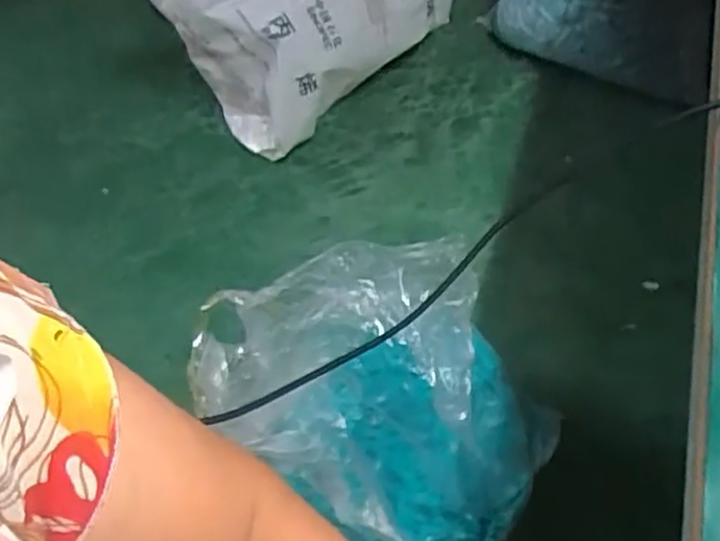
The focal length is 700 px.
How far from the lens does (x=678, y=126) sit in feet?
4.47

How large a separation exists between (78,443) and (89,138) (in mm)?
1433

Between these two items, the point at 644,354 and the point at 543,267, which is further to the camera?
the point at 543,267

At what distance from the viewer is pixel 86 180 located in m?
1.51

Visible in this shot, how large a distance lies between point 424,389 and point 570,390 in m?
0.32

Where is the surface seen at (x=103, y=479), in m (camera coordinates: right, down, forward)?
(-0.088, 0.072, 0.243)

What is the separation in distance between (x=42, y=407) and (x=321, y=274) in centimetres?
55.8

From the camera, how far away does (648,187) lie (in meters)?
1.33

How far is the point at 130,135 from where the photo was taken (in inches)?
58.50

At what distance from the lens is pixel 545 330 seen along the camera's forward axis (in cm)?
121.4

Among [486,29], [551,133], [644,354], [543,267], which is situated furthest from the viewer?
[486,29]

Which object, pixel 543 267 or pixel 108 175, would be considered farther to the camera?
pixel 108 175

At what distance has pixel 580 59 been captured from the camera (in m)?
1.47

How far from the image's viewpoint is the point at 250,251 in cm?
136.5

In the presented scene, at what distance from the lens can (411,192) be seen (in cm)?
135.3

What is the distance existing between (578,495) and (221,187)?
2.843 ft

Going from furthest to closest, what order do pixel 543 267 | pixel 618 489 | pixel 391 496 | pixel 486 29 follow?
pixel 486 29 → pixel 543 267 → pixel 618 489 → pixel 391 496

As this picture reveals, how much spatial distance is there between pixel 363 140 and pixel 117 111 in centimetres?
54.2

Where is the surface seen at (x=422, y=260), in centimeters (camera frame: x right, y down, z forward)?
(6.5, -1.1, 73.2)

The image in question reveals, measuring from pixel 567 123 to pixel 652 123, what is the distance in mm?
169

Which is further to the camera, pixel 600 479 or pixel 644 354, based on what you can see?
pixel 644 354

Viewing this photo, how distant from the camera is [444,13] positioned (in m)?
1.58

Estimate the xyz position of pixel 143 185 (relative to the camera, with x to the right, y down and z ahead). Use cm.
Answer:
(-45.2, -17.8, 145.8)
